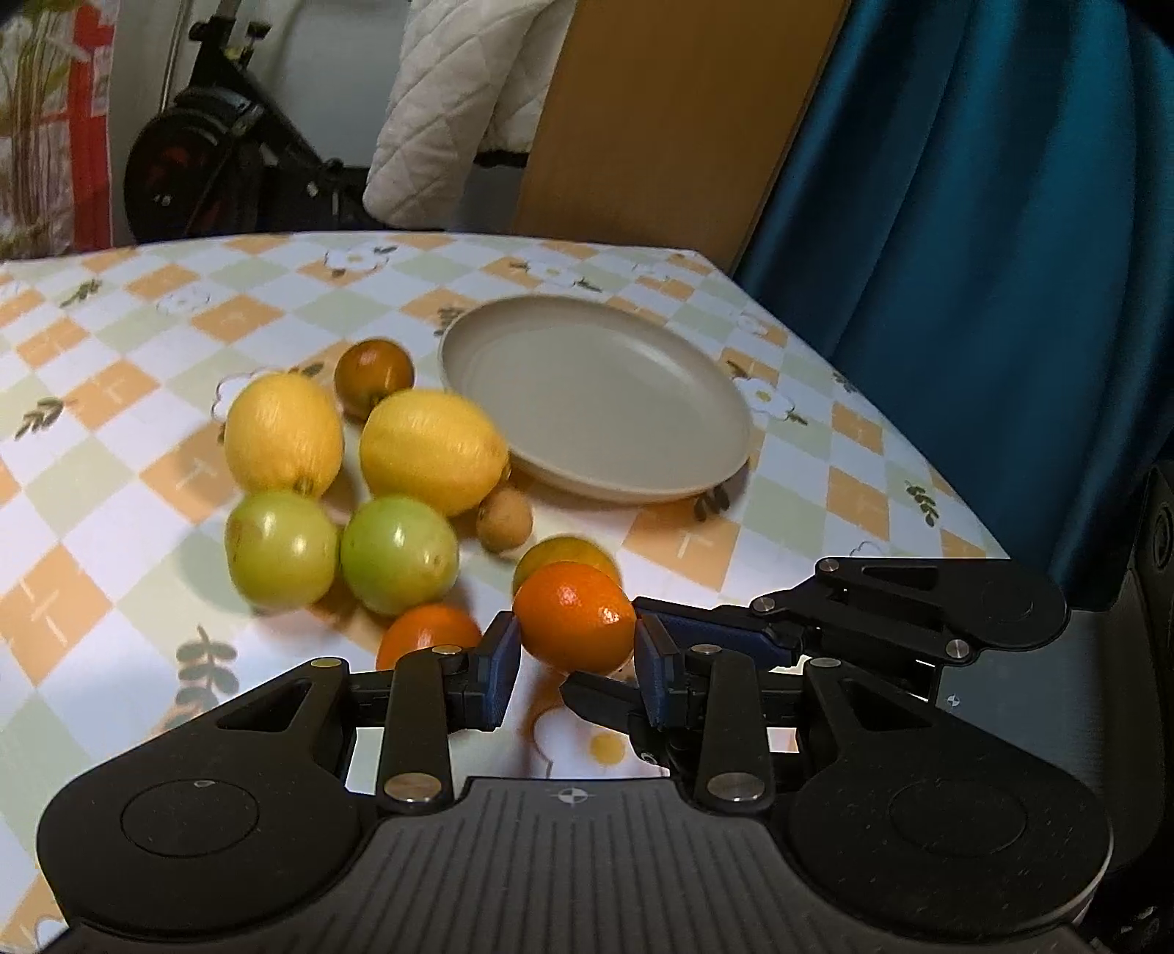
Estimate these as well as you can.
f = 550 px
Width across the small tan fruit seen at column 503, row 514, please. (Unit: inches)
About 1.0 inches
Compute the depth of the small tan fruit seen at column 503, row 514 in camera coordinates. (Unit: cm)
About 23.4 centimetres
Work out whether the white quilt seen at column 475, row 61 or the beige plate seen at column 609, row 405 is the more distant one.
The white quilt
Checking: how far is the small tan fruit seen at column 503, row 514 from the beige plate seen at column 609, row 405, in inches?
About 5.3 inches
